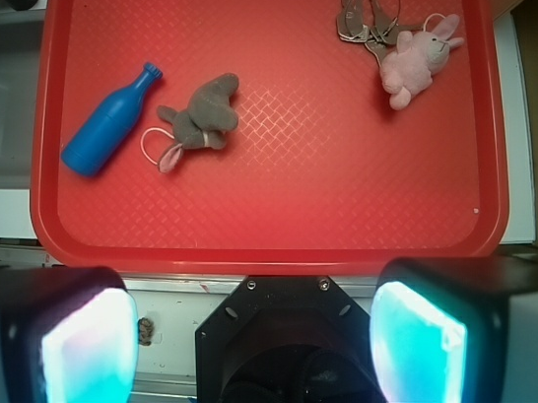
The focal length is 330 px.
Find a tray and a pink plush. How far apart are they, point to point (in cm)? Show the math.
Tray: at (336, 186), depth ≈ 29.0 cm
Pink plush: at (414, 60), depth ≈ 25.8 cm
Offset across the image ≈ 11.8 cm
Depth offset = 29.0 − 25.8 = 3.2 cm
Distance = √(offset across the image² + depth offset²) = √(11.8² + 3.2²) = 12.2 cm
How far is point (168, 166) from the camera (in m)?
0.283
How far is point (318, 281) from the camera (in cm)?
27.0
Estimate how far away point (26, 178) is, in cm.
30.6
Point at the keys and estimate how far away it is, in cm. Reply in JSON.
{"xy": [353, 24], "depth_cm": 29.8}
